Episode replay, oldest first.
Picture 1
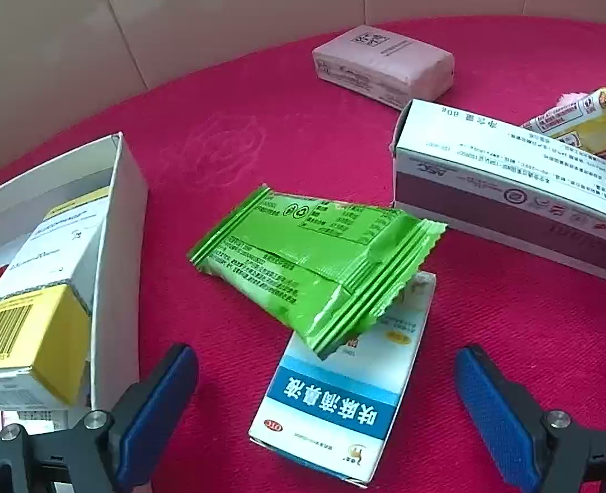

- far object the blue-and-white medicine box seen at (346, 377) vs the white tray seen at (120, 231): the white tray
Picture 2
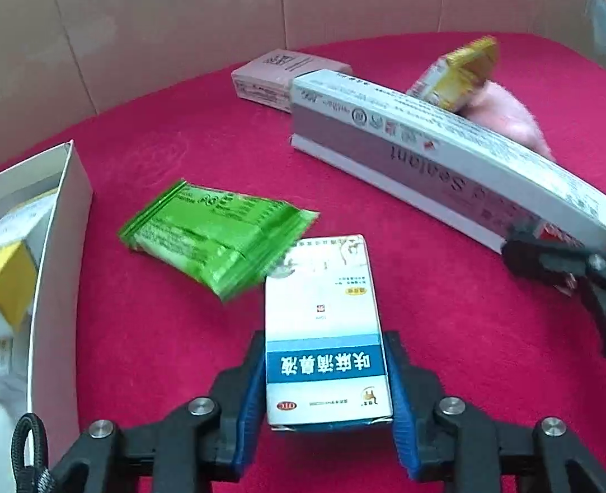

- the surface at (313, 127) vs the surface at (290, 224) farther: the surface at (313, 127)
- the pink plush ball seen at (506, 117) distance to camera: 14.8 cm
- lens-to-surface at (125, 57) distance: 25.5 cm
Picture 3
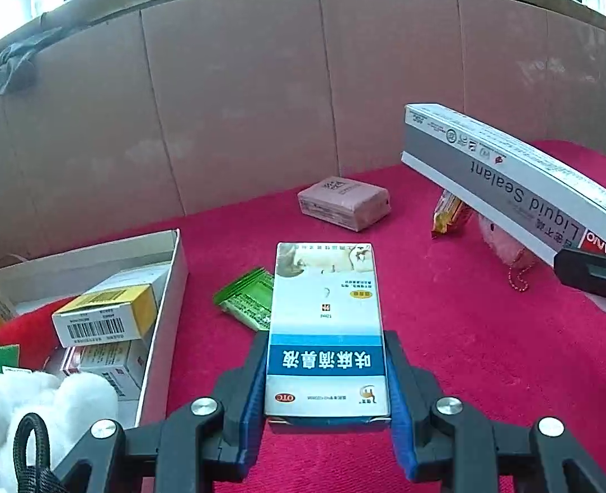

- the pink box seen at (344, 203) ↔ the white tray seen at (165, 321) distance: 17.2 cm
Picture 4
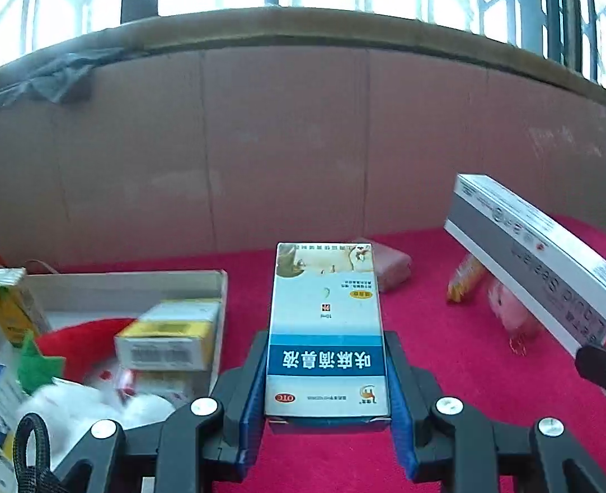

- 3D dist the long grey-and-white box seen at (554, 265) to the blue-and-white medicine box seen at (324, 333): 12.4 cm
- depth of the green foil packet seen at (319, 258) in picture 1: 9.3 cm
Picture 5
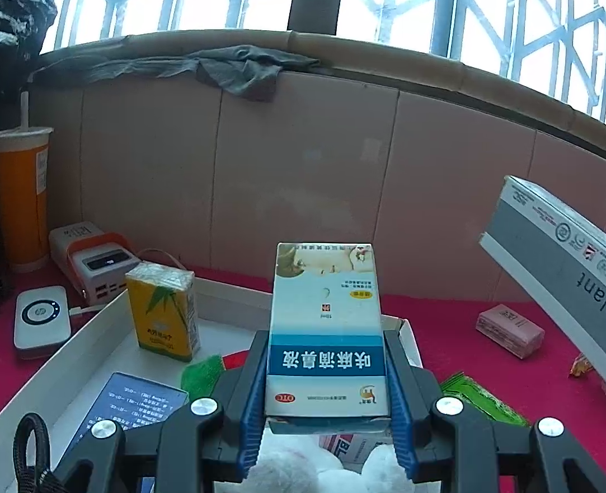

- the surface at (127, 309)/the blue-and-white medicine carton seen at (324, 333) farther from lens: the surface at (127, 309)
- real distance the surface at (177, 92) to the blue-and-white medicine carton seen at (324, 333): 34.5 cm
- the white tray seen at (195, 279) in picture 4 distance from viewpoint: 29.3 cm
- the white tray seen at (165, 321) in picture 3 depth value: 18.8 cm
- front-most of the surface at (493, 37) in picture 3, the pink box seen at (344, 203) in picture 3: the pink box seen at (344, 203) in picture 3
